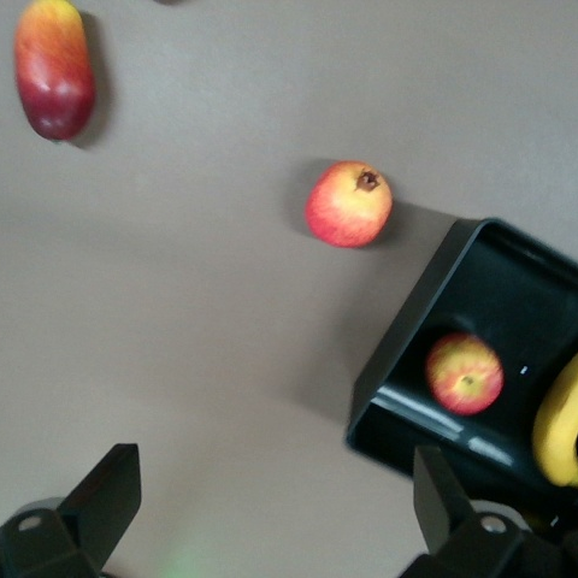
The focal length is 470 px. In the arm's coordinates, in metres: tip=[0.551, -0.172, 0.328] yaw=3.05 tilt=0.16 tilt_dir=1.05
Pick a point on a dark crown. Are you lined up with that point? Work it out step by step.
Dark crown: pixel (369, 181)
Where the gripper would land: (317, 278)
Error right in the picture ~ 0.049 m
Error up in the picture ~ 0.100 m
Picture right, in the arm's axes = (cos(yaw), sin(yaw)) = (cos(3.05), sin(3.05)) = (-0.996, 0.091)
Picture up, in the arm's axes = (-sin(yaw), cos(yaw)) = (-0.091, -0.996)
Move = error right * picture right + error up * picture up = 0.049 * (-0.996, 0.091) + 0.100 * (-0.091, -0.996) = (-0.058, -0.095) m
Target = tip + move = (0.551, -0.172) + (-0.058, -0.095) = (0.493, -0.267) m
Distance to move = sqrt((-0.058)**2 + (-0.095)**2) = 0.111 m
Lined up (within 0.02 m)? 0.111 >= 0.02, so no
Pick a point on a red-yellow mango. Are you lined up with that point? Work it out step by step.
Red-yellow mango: pixel (53, 66)
Where the gripper would land: (317, 278)
Error right in the picture ~ -0.226 m
Error up in the picture ~ 0.204 m
Picture right, in the arm's axes = (cos(yaw), sin(yaw)) = (cos(3.05), sin(3.05)) = (-0.996, 0.091)
Picture up, in the arm's axes = (-sin(yaw), cos(yaw)) = (-0.091, -0.996)
Move = error right * picture right + error up * picture up = -0.226 * (-0.996, 0.091) + 0.204 * (-0.091, -0.996) = (0.207, -0.224) m
Target = tip + move = (0.551, -0.172) + (0.207, -0.224) = (0.758, -0.396) m
Distance to move = sqrt(0.207**2 + (-0.224)**2) = 0.305 m
Lined up (within 0.02 m)? 0.305 >= 0.02, so no
